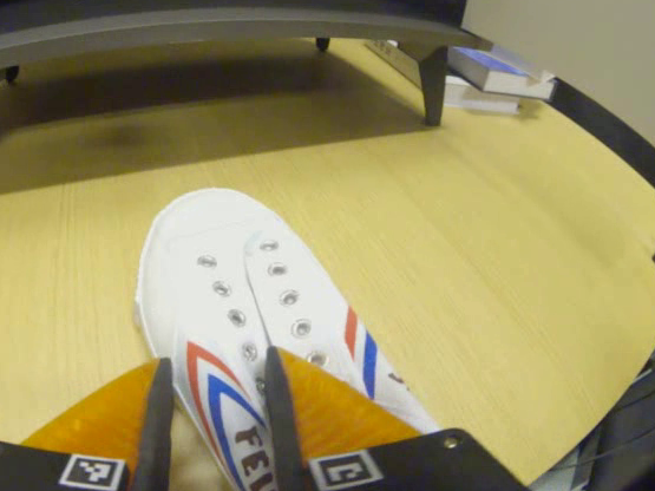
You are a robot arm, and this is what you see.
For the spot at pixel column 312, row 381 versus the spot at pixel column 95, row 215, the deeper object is the spot at pixel column 95, row 215.
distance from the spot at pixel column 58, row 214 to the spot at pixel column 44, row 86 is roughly 21cm
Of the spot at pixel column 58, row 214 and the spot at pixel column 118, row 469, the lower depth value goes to the spot at pixel column 118, row 469.
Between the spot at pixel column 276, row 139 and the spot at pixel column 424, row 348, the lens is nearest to the spot at pixel column 424, row 348.
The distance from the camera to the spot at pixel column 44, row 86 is 25cm.
